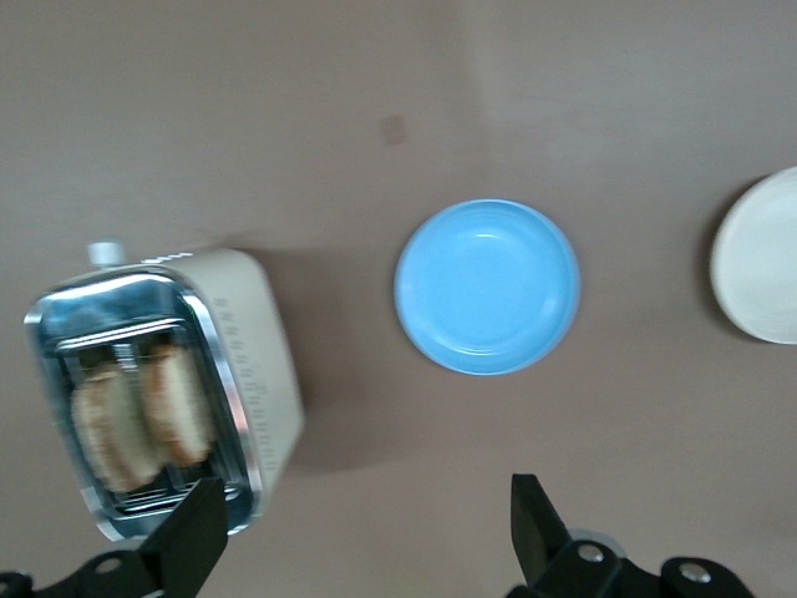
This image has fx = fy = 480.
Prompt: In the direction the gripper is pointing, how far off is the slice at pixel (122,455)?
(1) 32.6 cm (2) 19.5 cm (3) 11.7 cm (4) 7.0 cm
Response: (2) 19.5 cm

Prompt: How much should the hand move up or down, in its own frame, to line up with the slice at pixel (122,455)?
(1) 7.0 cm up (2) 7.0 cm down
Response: (2) 7.0 cm down

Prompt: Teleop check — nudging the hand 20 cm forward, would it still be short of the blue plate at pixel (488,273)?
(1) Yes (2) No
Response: (1) Yes

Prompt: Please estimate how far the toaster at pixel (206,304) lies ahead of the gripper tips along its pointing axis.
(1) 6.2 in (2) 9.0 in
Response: (2) 9.0 in

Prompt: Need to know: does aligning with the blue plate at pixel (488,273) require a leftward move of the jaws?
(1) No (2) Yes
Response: (1) No

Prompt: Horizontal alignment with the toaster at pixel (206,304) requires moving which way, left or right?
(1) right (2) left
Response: (2) left

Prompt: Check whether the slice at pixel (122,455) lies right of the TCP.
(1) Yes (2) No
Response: (2) No

